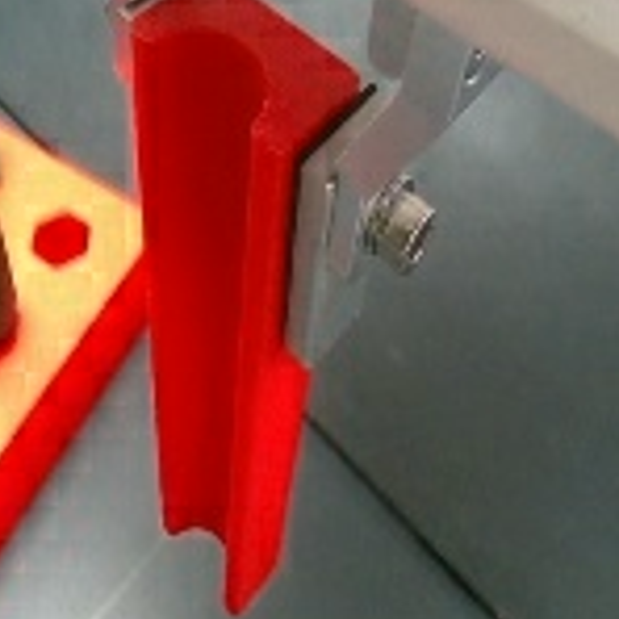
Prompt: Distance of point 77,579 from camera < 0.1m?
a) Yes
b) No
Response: b

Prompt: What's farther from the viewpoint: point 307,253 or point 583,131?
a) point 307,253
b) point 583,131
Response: b

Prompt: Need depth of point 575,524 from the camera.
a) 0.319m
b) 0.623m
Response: a

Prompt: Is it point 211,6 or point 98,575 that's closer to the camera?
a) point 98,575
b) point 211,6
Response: b

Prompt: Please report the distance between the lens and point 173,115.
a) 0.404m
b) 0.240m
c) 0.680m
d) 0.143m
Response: d

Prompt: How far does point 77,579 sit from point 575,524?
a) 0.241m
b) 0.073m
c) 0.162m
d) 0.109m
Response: a

